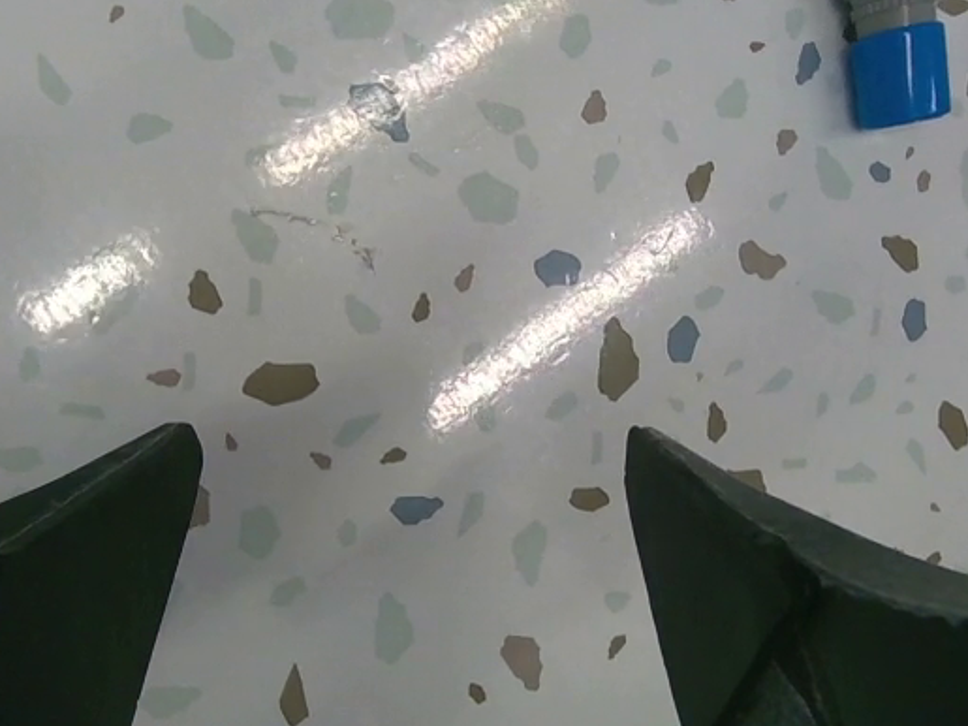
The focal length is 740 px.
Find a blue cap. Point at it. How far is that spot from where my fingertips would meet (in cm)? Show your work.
Where the fingertips would meet: at (409, 443), depth ~ 14.8 cm
Blue cap: at (899, 63), depth ~ 24.1 cm
Forward = object depth - fingertip depth = 24.1 - 14.8 = 9.3 cm
Right of the fingertips ~ 15.8 cm
Down from the fingertips ~ -11.1 cm
Straight-line distance = sqrt(forward**2 + right**2 + down**2) = sqrt(9.3**2 + 15.8**2 + (-11.1)**2) = 21.4 cm
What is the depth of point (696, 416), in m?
0.249
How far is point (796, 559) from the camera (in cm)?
8.3
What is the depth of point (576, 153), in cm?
23.4
